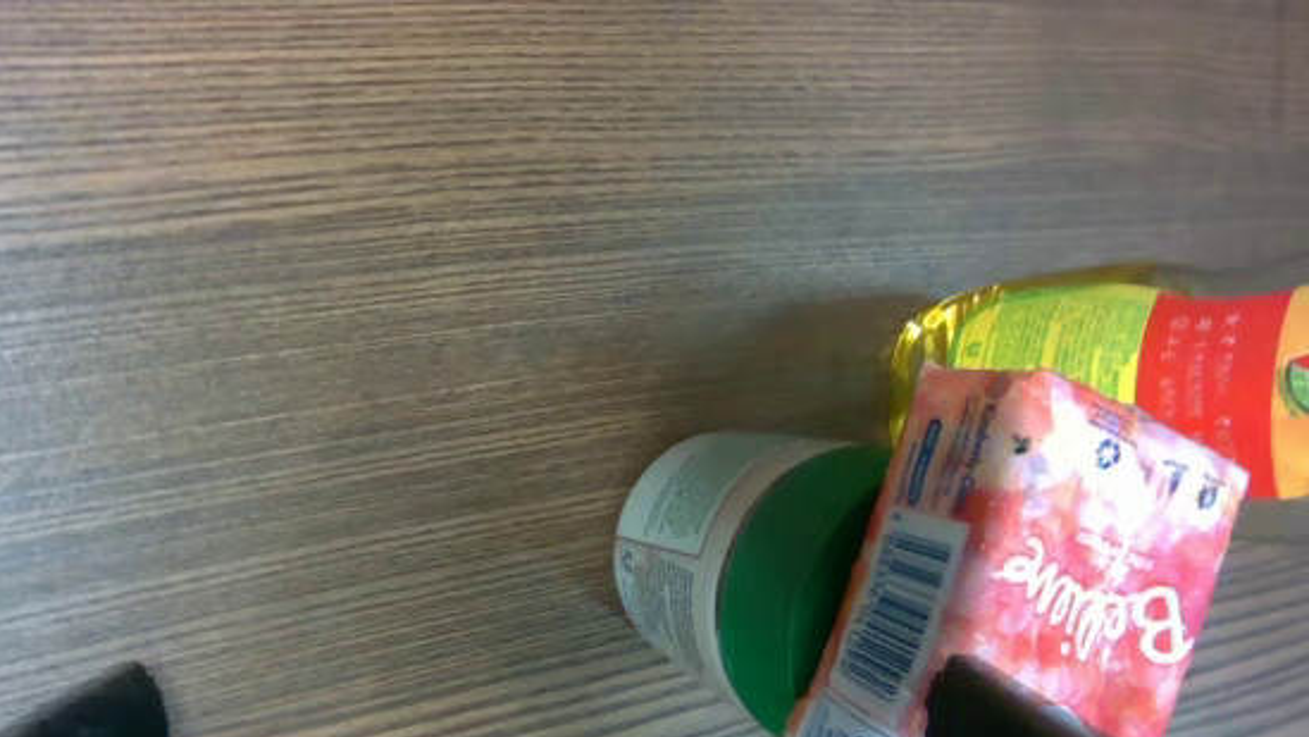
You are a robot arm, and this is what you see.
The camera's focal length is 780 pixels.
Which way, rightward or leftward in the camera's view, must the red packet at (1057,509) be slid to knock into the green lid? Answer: leftward
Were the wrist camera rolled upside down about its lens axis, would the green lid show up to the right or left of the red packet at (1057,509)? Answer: right
